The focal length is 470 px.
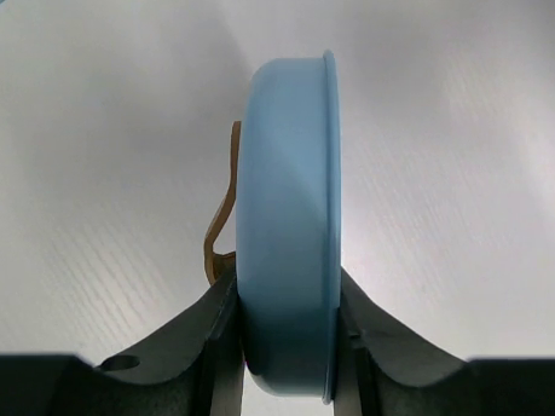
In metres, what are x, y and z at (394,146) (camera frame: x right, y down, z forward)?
(0.065, -0.034, 0.259)

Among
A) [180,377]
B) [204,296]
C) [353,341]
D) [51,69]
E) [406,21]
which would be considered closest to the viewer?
[180,377]

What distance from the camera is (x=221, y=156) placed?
0.802 feet

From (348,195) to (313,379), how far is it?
0.515 feet

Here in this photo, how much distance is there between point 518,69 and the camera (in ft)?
0.877

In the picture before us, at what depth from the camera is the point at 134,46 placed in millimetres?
234

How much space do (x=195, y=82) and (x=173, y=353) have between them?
0.600 feet

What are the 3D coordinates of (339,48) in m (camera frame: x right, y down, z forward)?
(0.033, -0.084, 0.250)

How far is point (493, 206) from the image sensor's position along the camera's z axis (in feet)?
0.892

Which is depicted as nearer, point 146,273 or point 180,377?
point 180,377

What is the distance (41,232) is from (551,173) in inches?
11.26

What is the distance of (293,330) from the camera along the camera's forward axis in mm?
106

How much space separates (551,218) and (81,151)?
0.269 metres

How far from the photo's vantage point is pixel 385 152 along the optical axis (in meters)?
0.258

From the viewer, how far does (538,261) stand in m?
0.280

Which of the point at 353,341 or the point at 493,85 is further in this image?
the point at 493,85

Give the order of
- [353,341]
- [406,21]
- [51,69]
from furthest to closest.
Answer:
[406,21] → [51,69] → [353,341]

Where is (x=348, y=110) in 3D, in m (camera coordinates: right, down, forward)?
(0.039, -0.052, 0.253)

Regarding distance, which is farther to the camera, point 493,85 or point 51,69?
point 493,85

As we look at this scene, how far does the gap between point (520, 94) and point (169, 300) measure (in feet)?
0.752

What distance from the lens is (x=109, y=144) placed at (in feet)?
0.773

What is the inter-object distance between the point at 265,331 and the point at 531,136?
0.236 meters

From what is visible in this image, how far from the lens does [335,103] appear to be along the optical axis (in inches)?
4.33
